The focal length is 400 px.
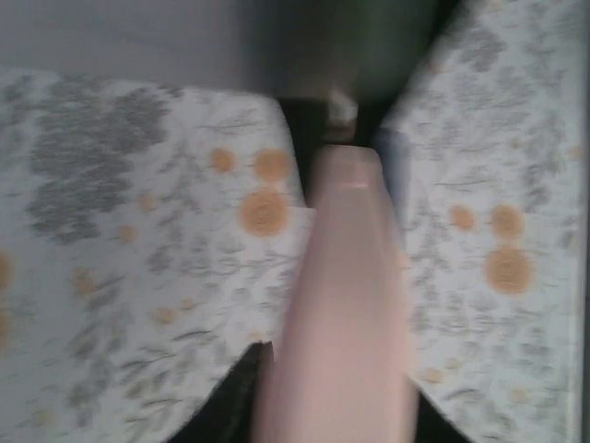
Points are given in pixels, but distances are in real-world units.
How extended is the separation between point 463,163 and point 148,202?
263mm

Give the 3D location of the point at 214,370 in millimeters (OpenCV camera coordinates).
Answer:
(-57, 106, 286)

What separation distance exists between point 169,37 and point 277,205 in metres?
0.180

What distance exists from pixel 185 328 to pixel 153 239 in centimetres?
7.1

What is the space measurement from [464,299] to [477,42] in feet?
0.802

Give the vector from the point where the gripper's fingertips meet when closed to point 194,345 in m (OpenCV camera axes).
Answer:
(-0.077, 0.055, 0.194)

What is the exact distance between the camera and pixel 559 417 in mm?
293

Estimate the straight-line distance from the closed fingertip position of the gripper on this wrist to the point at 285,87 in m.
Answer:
0.067

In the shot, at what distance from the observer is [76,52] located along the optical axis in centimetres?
34.2

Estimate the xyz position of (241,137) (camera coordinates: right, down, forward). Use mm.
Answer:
(-44, -70, 332)

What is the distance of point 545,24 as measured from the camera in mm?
386

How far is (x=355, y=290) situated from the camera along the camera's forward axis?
0.067m

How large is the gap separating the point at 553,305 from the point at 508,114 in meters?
0.171

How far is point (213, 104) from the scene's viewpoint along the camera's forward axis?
338 millimetres

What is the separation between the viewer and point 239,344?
29.1 centimetres

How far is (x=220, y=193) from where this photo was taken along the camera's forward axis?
1.047ft

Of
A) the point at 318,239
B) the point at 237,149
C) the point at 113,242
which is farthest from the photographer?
the point at 237,149

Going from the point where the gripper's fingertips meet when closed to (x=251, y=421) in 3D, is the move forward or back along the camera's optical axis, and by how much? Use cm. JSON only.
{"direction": "back", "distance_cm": 3.0}

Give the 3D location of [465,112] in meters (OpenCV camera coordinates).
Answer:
(0.153, -0.098, 0.353)

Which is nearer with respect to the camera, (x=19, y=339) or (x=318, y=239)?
(x=318, y=239)

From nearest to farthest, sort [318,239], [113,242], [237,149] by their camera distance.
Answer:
[318,239], [113,242], [237,149]

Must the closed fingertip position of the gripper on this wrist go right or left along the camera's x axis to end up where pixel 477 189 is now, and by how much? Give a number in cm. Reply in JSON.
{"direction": "right", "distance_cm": 15.2}

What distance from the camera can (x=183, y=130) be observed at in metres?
0.330

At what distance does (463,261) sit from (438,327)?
57 millimetres

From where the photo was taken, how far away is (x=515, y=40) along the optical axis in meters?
0.378

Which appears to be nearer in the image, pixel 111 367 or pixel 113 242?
pixel 111 367

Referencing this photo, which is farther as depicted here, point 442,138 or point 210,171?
point 442,138
